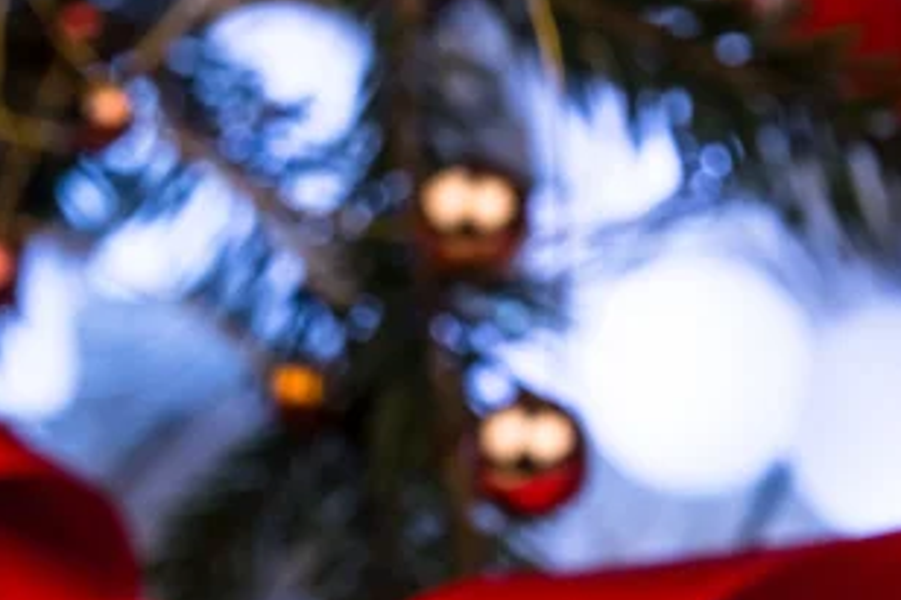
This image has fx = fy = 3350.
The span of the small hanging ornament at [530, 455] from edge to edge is 2.3 cm.
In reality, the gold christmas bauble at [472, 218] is 2.1 cm wide.
